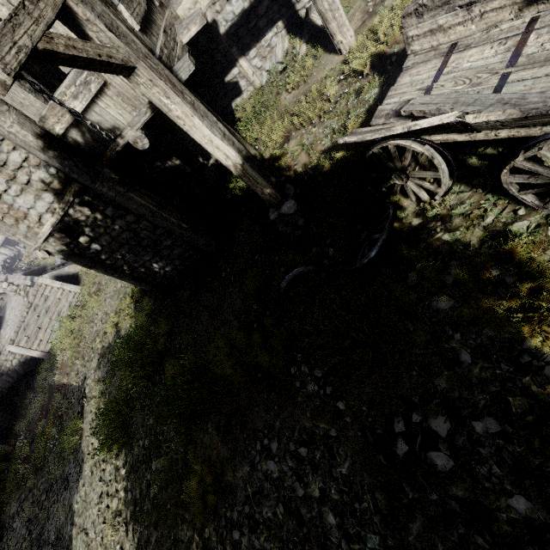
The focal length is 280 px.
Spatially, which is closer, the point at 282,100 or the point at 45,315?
the point at 282,100

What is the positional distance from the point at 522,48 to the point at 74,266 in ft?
64.9

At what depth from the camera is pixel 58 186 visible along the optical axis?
207 inches

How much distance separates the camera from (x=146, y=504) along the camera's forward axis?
5.98 meters

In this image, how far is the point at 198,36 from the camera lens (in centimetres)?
735

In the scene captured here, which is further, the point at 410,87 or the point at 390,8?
the point at 390,8

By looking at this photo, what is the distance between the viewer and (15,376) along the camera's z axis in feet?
47.0

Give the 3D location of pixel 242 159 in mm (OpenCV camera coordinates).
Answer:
(-463, -1661, 3951)

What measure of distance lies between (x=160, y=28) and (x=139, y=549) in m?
9.92

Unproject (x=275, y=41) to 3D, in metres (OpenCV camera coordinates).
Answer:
(0.01, -6.49, 7.64)

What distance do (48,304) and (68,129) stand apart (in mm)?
14141

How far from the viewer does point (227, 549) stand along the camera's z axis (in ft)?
14.6

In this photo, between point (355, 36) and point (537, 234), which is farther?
point (355, 36)

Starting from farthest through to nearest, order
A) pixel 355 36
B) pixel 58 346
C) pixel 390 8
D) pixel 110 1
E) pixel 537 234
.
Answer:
pixel 58 346
pixel 355 36
pixel 390 8
pixel 110 1
pixel 537 234

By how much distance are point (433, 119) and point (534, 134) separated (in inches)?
36.4

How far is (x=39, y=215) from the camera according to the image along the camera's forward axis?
5.77 m

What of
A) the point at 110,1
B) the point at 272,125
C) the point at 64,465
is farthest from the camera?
the point at 64,465

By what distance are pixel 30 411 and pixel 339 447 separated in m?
15.8

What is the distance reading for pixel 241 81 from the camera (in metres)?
8.37

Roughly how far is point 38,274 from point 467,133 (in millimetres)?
27286

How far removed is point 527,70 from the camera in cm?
284

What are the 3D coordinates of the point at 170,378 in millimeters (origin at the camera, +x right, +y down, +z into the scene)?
(-2535, 2514, 6676)

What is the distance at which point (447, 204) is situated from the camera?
3.71 m
